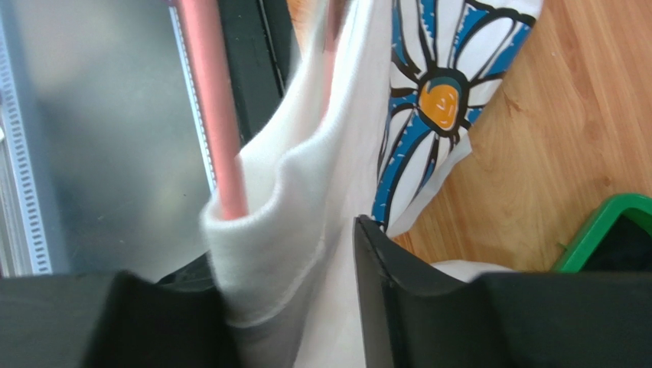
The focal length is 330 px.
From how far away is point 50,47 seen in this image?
53.7cm

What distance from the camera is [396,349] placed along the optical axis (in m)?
0.07

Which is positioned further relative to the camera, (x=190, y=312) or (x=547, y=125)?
(x=547, y=125)

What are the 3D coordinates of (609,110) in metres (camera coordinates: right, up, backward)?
(0.273, 0.067, -0.310)

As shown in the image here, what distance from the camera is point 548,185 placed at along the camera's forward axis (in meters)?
0.33

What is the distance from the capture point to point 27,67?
0.55 metres

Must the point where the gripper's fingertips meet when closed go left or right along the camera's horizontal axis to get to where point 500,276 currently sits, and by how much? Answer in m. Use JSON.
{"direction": "right", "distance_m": 0.020}

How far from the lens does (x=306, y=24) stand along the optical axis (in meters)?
0.40

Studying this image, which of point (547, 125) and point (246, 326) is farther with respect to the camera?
point (547, 125)

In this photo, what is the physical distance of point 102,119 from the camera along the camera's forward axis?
502 mm

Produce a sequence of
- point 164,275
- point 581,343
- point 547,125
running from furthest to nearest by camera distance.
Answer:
point 164,275 > point 547,125 > point 581,343

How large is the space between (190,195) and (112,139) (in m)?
0.17

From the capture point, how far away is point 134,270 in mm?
485

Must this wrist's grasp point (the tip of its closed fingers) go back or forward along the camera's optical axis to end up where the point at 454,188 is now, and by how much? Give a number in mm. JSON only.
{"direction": "forward", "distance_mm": 204}

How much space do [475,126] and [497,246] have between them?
12.8 cm

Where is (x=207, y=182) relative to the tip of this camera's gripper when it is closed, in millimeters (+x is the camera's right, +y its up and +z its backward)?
(-154, 17, -295)

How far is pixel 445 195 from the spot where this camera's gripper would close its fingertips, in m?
0.25

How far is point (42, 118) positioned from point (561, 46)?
2.419 ft

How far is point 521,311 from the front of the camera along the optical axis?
0.105ft

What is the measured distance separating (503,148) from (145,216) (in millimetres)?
474

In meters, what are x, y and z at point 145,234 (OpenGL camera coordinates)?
(-0.257, -0.076, -0.477)

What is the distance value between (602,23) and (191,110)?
0.47 metres

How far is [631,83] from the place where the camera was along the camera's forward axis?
30.5 centimetres

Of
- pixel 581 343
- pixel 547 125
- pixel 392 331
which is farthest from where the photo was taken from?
pixel 547 125

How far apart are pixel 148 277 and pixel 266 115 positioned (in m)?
0.29

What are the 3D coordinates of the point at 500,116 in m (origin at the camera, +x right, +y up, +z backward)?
(0.185, 0.068, -0.339)

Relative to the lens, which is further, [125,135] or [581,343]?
[125,135]
